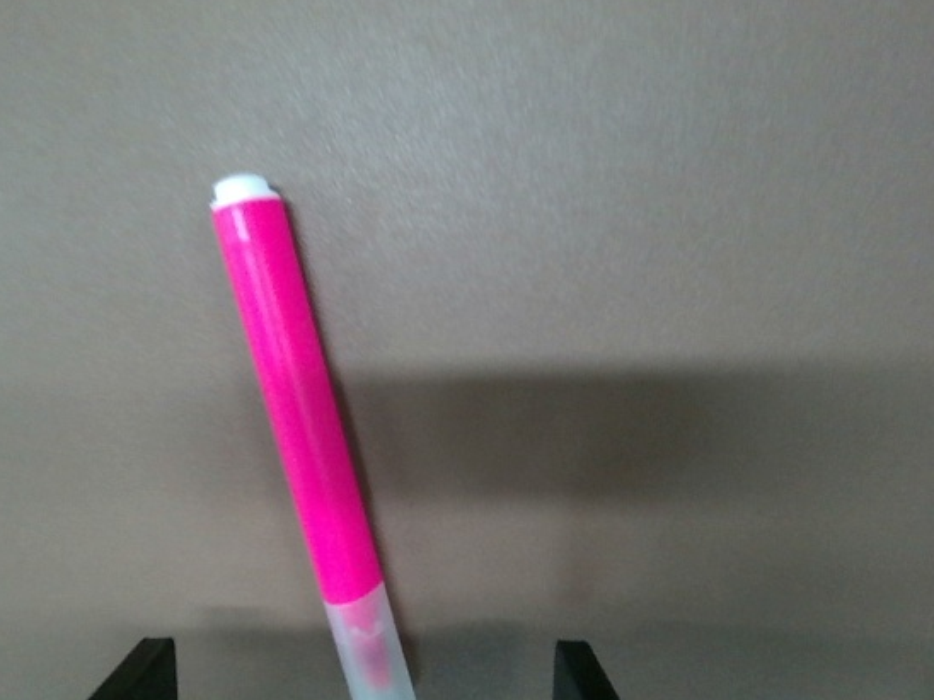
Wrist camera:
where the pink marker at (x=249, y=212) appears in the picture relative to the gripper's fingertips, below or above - Above.
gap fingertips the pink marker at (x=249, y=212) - 10.9 centimeters.
